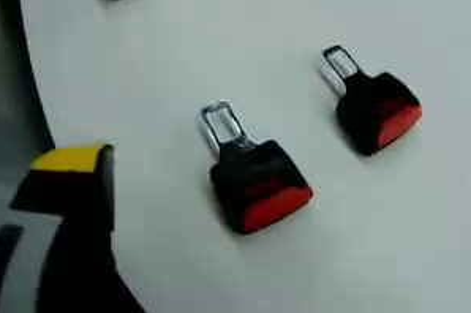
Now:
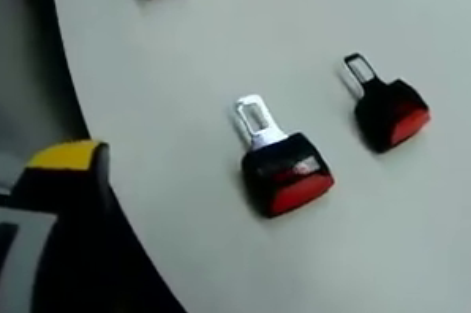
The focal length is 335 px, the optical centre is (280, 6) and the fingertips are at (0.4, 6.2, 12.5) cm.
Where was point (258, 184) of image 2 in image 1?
[229, 199]
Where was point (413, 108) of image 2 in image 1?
[402, 104]
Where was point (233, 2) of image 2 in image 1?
out of view
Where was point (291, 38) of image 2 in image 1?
[265, 33]
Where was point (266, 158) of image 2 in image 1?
[236, 171]
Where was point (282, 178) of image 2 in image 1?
[255, 192]
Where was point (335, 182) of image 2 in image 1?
[315, 194]
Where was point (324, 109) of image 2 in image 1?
[303, 110]
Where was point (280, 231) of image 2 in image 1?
[256, 248]
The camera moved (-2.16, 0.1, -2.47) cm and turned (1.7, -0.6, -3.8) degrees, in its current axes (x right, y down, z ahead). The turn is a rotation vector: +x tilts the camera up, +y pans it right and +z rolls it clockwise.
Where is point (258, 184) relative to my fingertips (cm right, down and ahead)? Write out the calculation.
Same point in image 1: (229, 199)
Lens distortion: too large to triangulate
Depth by eye ≈ 18.9 cm
Right of the camera ≈ -1.4 cm
Down from the camera ≈ 11.2 cm
From the fingertips = (right, down, depth) - fingertips = (-1.4, 11.2, 18.9) - (0.4, 6.2, 12.5) = (-1.8, 5.0, 6.4) cm
Would closing now pinch that exact spot? no
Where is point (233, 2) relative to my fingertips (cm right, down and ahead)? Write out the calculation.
Same point in image 1: out of view, so can't triangulate
Depth by eye ≈ 32.3 cm
Right of the camera = (x - centre x) * depth / focal length = (233 - 280) * 32.3 / 335 = -4.5 cm
Down from the camera = (y - centre y) * depth / focal length = (2 - 6) * 32.3 / 335 = -0.4 cm
From the fingertips = (right, down, depth) - fingertips = (-4.5, -0.4, 32.3) - (0.4, 6.2, 12.5) = (-4.9, -6.6, 19.8) cm
Would closing now pinch that exact spot? no
